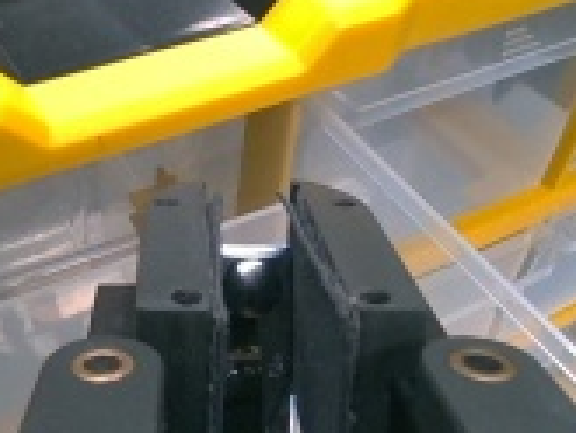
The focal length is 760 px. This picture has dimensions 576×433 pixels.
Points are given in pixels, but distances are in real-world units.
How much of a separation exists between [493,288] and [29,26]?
0.332ft

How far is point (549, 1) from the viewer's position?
191 mm

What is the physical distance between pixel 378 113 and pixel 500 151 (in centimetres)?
8.8

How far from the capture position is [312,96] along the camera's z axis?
0.533 ft

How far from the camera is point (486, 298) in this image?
135 mm

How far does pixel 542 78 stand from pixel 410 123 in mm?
52

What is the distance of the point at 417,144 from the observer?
217 mm

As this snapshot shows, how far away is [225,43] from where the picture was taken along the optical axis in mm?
150

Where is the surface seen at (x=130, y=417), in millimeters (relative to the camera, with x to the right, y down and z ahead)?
(-13, 17, 63)

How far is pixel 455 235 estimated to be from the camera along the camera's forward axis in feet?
0.426

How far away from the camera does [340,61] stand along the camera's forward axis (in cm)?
15.5

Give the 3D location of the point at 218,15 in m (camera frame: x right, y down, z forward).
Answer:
(-0.015, -0.042, 0.157)

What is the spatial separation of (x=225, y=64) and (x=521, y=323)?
6.9 cm

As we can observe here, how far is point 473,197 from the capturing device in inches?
10.08

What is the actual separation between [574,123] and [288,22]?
0.140m

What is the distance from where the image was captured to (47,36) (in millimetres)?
146

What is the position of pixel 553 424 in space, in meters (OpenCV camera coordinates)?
(0.022, 0.017, 0.067)
